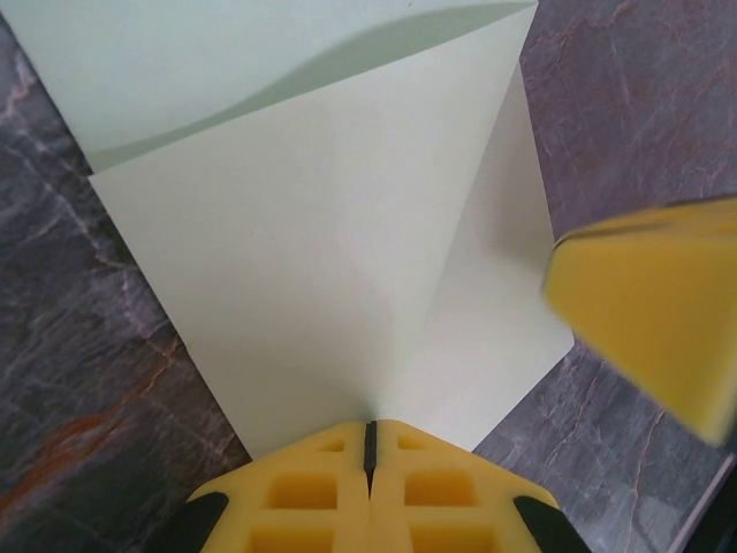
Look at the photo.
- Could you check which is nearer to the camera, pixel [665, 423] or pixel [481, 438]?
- pixel [481, 438]
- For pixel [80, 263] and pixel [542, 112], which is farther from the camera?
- pixel [542, 112]
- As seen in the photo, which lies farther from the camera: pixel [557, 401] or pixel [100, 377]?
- pixel [557, 401]
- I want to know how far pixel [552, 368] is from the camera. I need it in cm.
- approximately 13.5 cm
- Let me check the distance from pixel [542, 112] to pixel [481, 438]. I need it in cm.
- approximately 8.7 cm
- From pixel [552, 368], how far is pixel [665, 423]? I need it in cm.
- approximately 10.1 cm
